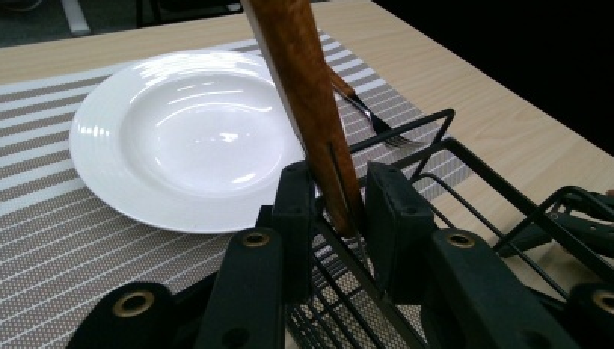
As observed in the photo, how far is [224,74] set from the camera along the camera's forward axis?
316 mm

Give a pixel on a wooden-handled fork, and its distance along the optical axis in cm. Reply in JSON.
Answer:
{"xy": [370, 117], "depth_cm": 34.5}

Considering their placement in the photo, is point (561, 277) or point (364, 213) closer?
point (364, 213)

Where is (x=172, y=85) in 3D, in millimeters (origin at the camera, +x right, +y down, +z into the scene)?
(-122, -81, 299)

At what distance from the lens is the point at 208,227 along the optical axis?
202mm

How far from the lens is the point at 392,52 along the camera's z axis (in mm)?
457

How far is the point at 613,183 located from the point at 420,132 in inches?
8.29

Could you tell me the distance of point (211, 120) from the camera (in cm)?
30.1

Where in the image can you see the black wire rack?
(494, 179)

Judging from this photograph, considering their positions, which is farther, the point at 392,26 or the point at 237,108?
the point at 392,26

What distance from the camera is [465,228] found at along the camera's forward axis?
276mm

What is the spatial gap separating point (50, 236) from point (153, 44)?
9.94 inches

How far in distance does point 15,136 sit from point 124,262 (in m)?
0.154

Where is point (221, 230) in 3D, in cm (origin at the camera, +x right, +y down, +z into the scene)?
(-5.2, 3.4, 20.0)

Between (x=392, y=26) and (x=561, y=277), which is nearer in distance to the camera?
(x=561, y=277)

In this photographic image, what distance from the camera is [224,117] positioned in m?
0.306

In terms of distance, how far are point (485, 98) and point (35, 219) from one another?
1.543ft

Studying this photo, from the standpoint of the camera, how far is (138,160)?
25.0 cm

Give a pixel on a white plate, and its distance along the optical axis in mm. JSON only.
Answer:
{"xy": [180, 136], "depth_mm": 283}

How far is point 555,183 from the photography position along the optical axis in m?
0.326
